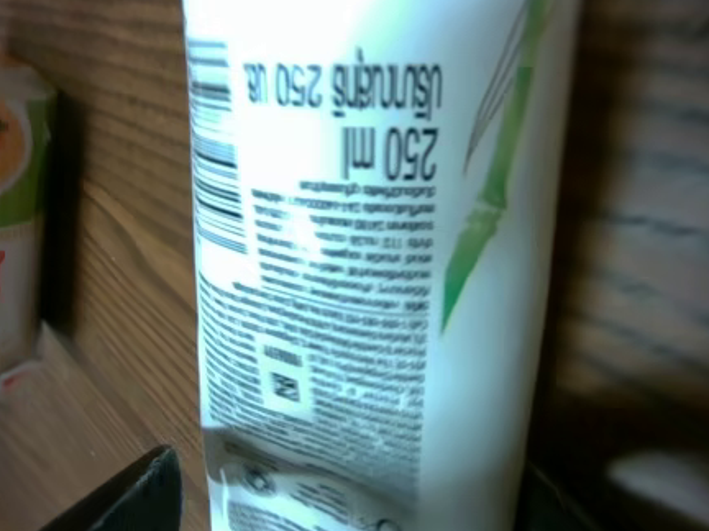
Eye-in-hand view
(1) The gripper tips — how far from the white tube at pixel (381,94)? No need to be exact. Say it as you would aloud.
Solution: Sixty-six millimetres.
